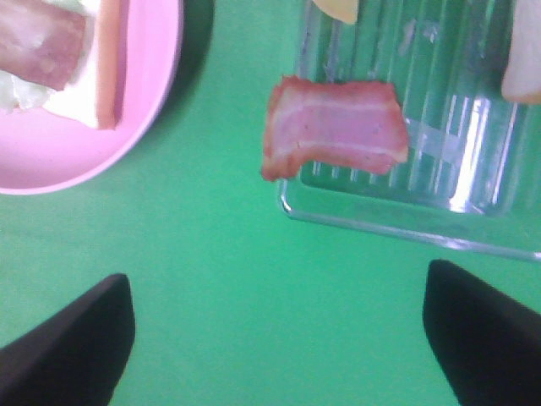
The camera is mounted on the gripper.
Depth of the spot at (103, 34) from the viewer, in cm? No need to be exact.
23 centimeters.
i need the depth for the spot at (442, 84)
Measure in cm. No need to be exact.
23 centimeters.
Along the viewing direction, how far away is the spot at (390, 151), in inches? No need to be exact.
9 inches.
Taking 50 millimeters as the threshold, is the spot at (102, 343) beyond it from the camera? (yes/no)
Yes.
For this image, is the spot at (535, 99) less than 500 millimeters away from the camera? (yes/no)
Yes.
